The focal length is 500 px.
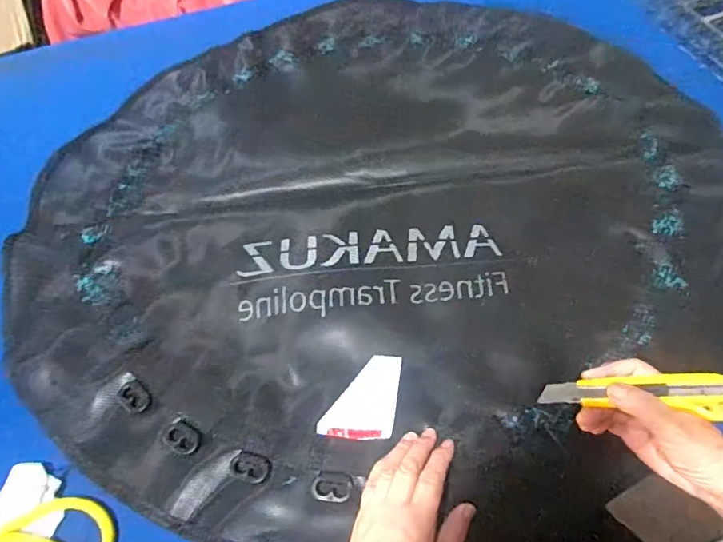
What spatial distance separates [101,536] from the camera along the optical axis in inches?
19.19

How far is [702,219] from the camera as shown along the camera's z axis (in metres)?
0.569

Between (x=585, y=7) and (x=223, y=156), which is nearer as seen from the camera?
(x=223, y=156)

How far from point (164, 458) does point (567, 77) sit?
0.765 meters

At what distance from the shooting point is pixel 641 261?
0.572m

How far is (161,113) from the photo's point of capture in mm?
847

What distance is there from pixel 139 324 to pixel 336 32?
61.0cm

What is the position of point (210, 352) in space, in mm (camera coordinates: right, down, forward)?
(-165, 95, 583)

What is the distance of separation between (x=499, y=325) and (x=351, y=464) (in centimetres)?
22.2

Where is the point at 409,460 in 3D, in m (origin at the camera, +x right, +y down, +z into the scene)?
(0.047, 0.181, 0.457)

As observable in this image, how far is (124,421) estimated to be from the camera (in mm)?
555

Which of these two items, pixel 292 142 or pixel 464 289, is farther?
pixel 292 142

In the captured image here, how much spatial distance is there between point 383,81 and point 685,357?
604 mm

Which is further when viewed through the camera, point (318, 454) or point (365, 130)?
point (365, 130)

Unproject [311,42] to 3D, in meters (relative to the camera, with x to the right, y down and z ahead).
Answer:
(-0.078, -0.389, 0.914)

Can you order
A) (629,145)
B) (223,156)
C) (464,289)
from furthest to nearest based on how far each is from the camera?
(223,156) → (629,145) → (464,289)

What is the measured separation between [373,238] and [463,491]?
31.3 centimetres

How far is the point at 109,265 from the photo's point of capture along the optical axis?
65.9 centimetres

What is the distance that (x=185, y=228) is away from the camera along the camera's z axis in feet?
2.207

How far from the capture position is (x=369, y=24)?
0.927 m

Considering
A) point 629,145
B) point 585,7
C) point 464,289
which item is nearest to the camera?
point 464,289

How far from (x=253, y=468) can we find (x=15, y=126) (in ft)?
2.527

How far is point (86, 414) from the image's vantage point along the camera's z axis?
56.8cm
